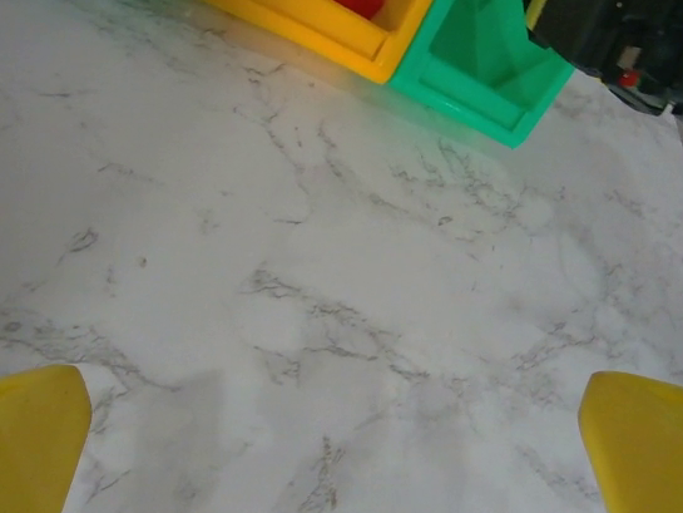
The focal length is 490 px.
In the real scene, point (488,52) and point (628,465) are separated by 14.9 inches, point to point.
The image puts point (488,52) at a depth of 15.5 inches.
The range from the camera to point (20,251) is 7.9 inches.
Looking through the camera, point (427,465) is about 11.2 inches away.
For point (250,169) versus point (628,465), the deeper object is point (250,169).
